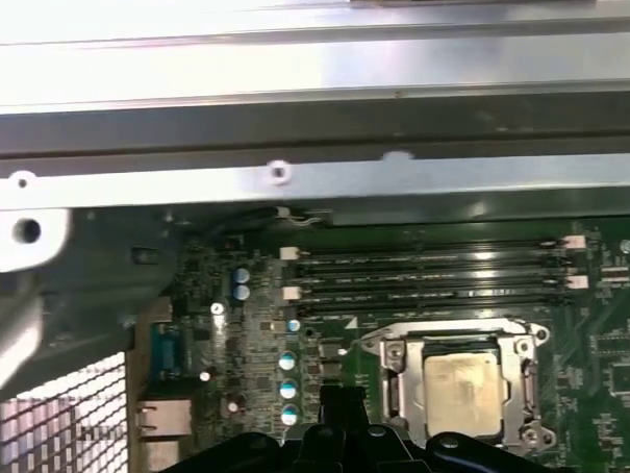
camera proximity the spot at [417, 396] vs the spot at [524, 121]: The spot at [524, 121].
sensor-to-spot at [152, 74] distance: 25.7cm.
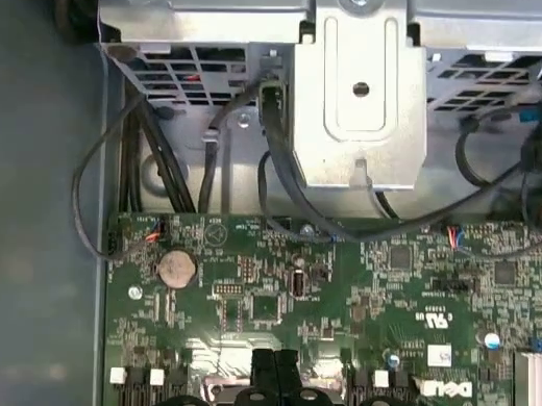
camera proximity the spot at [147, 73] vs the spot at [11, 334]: The spot at [11, 334].
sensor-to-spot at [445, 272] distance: 23.2cm.
